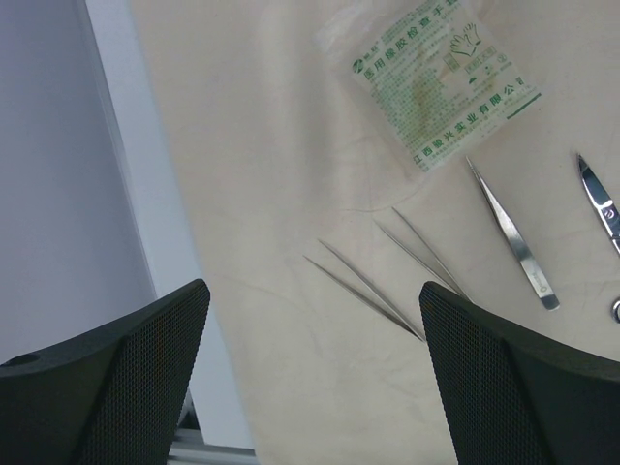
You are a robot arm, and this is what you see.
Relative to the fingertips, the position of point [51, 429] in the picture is lower.
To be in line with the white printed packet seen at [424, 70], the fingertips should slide 64 mm to the right.
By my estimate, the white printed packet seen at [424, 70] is 219 mm from the camera.
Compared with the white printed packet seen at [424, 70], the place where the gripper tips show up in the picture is lower.
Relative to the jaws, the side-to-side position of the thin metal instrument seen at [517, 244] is 141 mm to the right.
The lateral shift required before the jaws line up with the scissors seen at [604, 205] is 188 mm to the right.
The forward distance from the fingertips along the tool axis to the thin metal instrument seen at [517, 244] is 85 mm.
